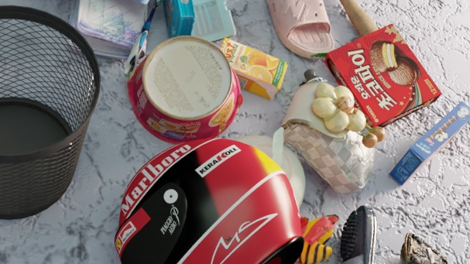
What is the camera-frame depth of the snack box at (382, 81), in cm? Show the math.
Edges: (356, 38), (409, 114)
Real size across the view ≈ 16.0 cm
Size in pixels = √((409 - 356)² + (114 - 38)²) = 93 px
Focal length ≈ 710 px
Distance = focal length × real size / size in pixels = 710 × 16.0 / 93 = 122.2 cm
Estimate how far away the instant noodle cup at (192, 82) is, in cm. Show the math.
Edges: (126, 89), (240, 89)
Real size across the view ≈ 17.8 cm
Size in pixels = 240 - 126 = 114 px
Distance = focal length × real size / size in pixels = 710 × 17.8 / 114 = 110.9 cm
